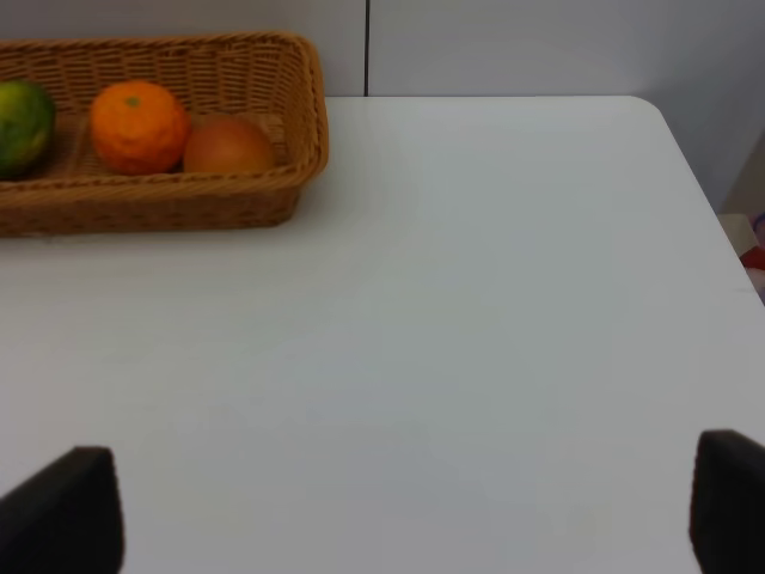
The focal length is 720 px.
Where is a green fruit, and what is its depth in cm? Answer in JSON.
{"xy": [28, 108], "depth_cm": 51.9}
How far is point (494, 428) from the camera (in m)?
0.425
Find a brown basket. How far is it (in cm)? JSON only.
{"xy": [261, 77], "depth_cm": 61.3}
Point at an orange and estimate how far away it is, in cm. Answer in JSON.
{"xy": [139, 122], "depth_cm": 52.1}
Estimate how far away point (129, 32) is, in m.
0.606
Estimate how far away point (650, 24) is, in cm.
61.6
